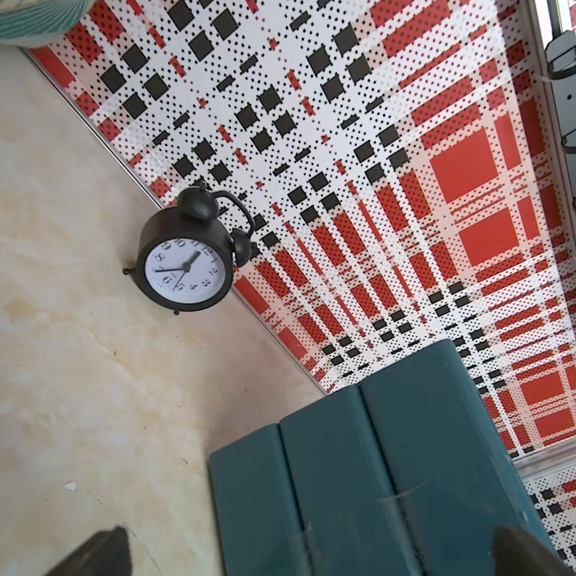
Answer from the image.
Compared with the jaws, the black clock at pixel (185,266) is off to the left.
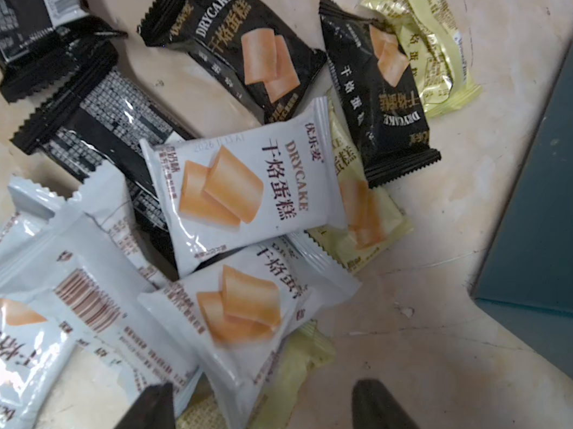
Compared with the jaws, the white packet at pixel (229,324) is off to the left.
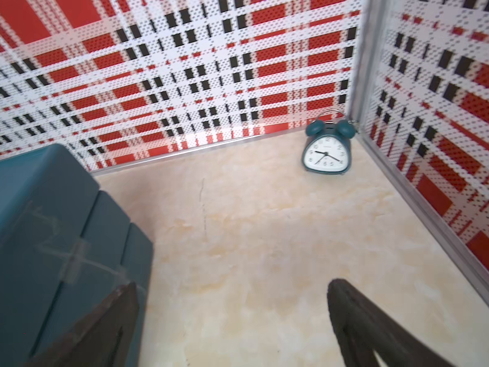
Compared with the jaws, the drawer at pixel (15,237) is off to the left.
